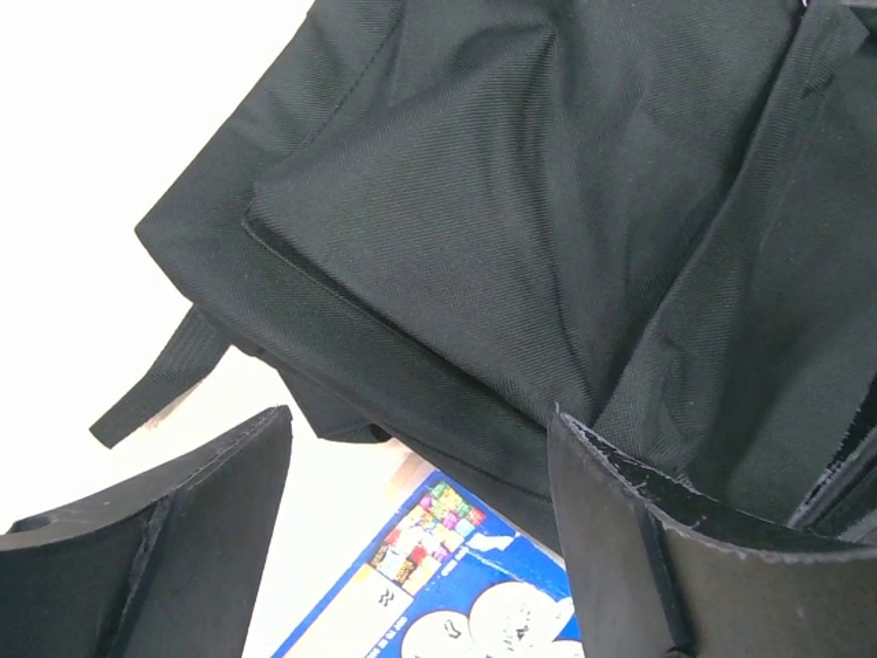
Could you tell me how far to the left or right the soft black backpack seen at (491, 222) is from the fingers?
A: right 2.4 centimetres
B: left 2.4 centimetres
A

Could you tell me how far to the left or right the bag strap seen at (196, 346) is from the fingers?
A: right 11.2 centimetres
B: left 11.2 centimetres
B

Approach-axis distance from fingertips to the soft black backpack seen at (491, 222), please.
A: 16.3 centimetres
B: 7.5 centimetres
B

